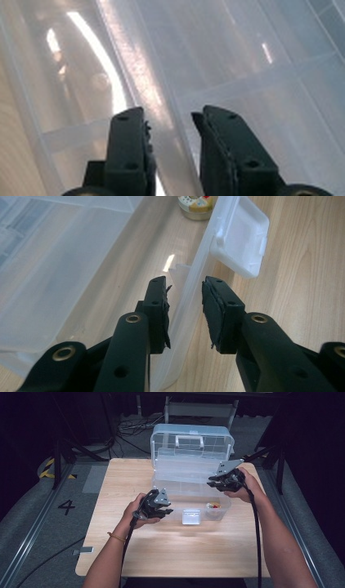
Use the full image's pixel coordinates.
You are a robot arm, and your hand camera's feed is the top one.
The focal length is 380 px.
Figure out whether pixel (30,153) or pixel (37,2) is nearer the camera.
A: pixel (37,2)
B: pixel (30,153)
B
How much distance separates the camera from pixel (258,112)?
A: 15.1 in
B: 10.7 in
B
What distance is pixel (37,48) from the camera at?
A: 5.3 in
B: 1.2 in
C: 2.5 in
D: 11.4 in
D
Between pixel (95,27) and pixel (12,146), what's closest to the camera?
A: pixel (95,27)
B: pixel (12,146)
B
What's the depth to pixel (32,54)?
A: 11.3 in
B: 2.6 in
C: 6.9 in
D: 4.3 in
A
